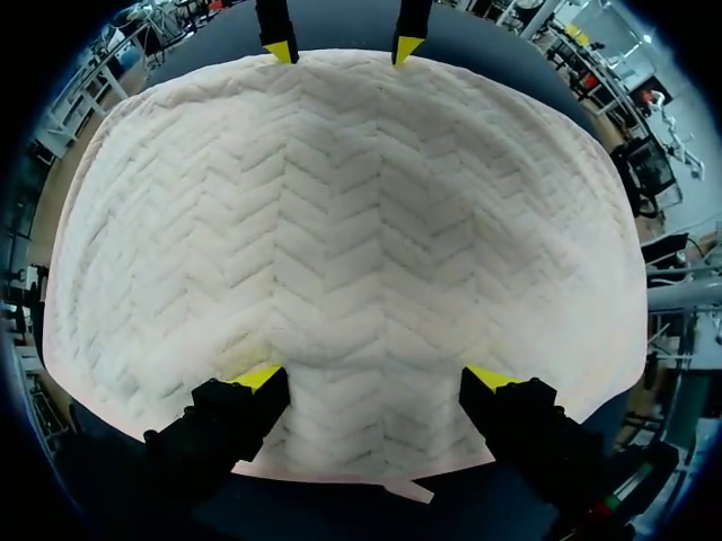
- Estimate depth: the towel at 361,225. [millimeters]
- Close to 112 millimeters.
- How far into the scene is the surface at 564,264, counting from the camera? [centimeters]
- Looks like 13.0 centimeters.
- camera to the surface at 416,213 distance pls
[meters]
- The camera is 0.117 meters from the surface at 416,213.
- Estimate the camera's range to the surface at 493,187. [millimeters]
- Depth: 127 millimeters.
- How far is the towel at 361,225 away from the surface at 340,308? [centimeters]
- Looks like 4.0 centimeters.
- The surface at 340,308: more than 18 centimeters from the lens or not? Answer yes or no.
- No.
